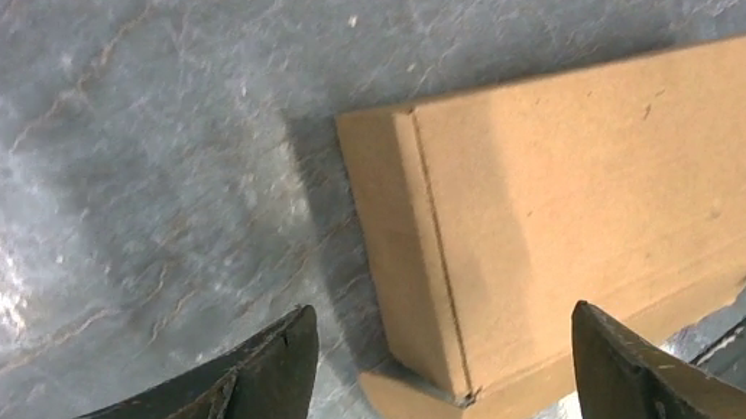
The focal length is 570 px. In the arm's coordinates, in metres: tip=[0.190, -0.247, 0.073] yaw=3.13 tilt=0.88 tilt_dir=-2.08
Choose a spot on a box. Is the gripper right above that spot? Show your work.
Box: pixel (620, 185)
Where the gripper would land: (352, 283)
Gap right in the image: about 0.080 m
Gap up in the image: about 0.035 m
Image right, in the arm's axes = (cos(yaw), sin(yaw)) = (cos(3.13), sin(3.13)) = (-1.000, 0.012)
Image up, in the arm's axes = (-sin(yaw), cos(yaw)) = (-0.012, -1.000)
Move = gap right * image right + gap up * image up = 0.080 * (-1.000, 0.012) + 0.035 * (-0.012, -1.000) = (-0.080, -0.034) m
Target = tip + move = (0.190, -0.247) + (-0.080, -0.034) = (0.110, -0.281) m
Length of the move = sqrt((-0.080)^2 + (-0.034)^2) = 0.087 m
Lined up (within 0.02 m)? 0.087 >= 0.02, so no
